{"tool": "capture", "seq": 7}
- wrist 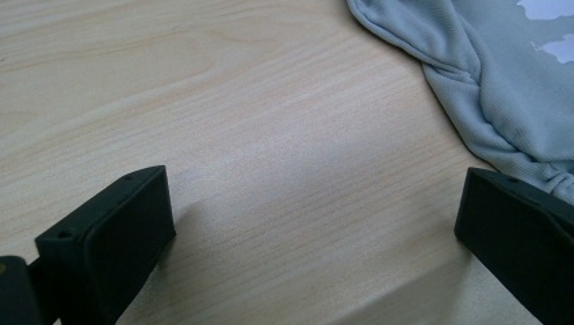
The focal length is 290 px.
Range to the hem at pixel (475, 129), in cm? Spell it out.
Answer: eleven centimetres
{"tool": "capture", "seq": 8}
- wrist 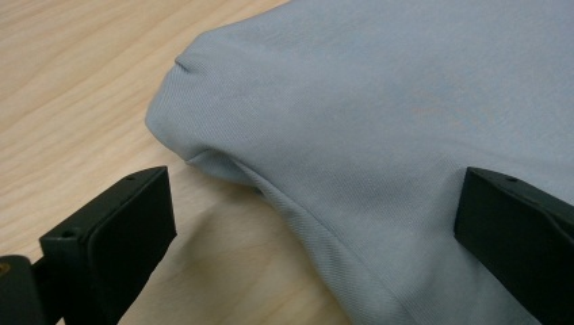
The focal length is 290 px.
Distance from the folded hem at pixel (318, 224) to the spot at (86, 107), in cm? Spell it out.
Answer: eleven centimetres
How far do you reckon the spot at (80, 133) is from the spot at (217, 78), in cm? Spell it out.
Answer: six centimetres
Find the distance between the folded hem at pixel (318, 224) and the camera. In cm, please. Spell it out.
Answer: nine centimetres
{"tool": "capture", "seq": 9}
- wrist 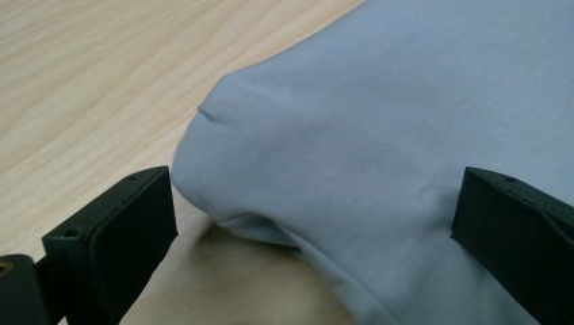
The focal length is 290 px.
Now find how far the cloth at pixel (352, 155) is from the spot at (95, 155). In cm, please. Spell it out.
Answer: ten centimetres
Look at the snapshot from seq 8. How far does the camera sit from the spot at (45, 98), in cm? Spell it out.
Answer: thirteen centimetres
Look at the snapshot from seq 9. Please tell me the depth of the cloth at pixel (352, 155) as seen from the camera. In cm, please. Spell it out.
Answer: ten centimetres
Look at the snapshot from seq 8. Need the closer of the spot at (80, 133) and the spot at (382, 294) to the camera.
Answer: the spot at (382, 294)
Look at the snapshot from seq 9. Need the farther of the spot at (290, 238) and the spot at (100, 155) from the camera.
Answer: the spot at (100, 155)
